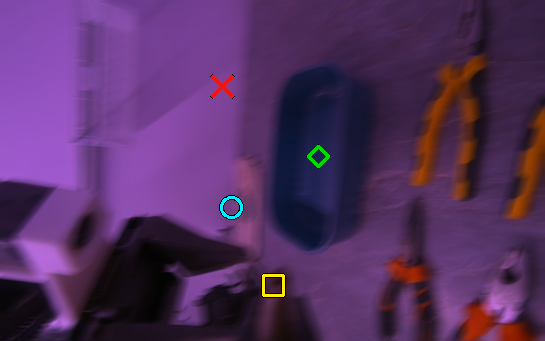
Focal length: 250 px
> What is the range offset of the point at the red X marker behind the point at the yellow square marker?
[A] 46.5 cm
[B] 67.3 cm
B
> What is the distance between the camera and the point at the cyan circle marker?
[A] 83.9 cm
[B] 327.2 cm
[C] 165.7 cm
A
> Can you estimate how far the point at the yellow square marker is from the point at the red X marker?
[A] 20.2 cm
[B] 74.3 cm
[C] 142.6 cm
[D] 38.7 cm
B
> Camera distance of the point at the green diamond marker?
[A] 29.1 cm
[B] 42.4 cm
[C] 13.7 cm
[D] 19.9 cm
B
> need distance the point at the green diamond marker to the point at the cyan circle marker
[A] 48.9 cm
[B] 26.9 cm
A
